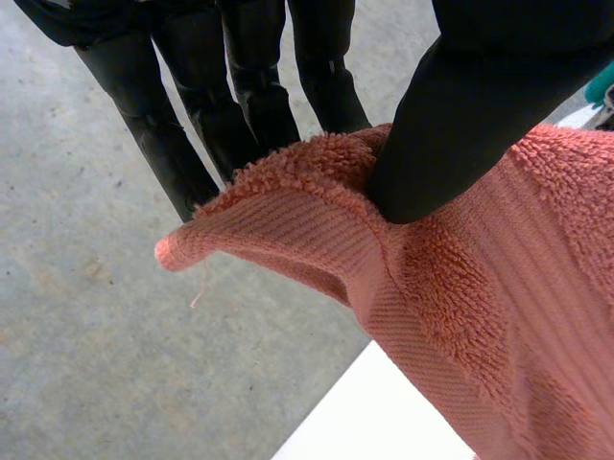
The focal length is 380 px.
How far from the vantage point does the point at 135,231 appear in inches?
23.79

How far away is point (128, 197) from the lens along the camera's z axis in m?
0.61

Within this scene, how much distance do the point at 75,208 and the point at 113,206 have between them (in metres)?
0.06

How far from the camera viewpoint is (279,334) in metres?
0.63

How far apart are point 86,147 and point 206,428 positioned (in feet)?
1.60

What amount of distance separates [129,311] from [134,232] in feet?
0.41

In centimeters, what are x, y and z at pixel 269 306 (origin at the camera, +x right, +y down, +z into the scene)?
(-6.6, 12.3, 63.6)

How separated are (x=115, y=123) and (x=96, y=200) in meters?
0.14

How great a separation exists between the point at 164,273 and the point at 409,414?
41.4 centimetres

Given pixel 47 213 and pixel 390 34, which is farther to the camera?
pixel 390 34

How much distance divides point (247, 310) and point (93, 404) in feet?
0.85

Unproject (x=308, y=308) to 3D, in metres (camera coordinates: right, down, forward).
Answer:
(0.001, 0.130, 0.652)

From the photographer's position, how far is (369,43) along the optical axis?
0.78m

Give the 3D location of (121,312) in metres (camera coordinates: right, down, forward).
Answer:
(-0.289, 0.123, 0.579)

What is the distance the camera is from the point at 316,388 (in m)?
0.63

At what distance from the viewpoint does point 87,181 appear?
0.60 meters

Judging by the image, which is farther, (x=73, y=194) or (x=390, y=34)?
(x=390, y=34)

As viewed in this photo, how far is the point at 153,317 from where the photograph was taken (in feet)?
1.93

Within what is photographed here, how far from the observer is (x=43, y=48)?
0.62 m

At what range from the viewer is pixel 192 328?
60.0 cm

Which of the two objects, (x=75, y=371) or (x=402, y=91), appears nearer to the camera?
(x=75, y=371)
